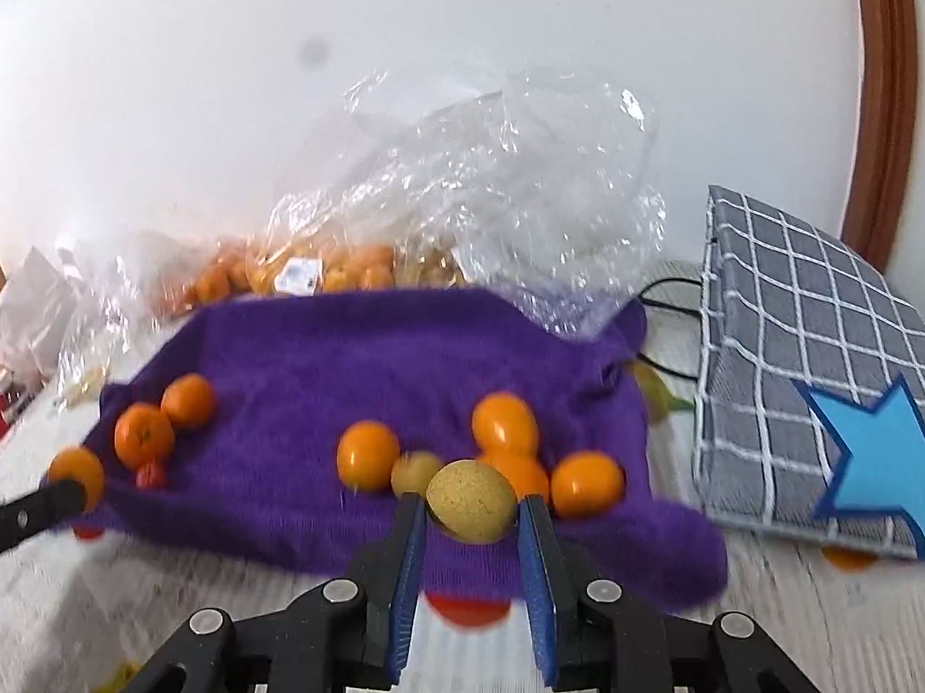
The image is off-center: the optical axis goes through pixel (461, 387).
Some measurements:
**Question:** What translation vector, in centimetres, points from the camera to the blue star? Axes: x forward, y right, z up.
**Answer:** (21.8, 24.0, 0.0)

